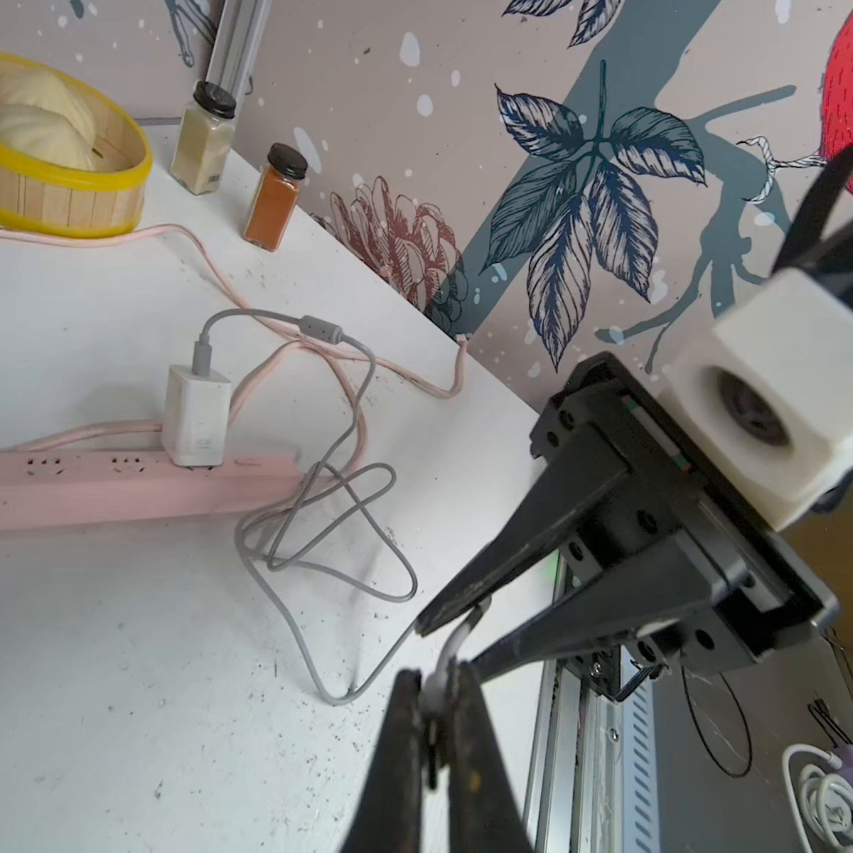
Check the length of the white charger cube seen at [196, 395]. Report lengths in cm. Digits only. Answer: 5.8
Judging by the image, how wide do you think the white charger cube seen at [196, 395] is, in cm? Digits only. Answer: 4.1
